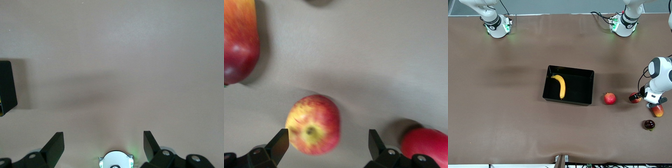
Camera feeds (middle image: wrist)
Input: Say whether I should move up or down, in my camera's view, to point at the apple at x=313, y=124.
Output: up
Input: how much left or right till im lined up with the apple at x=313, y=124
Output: 1.6cm to the left
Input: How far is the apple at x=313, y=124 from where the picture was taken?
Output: 15.0cm
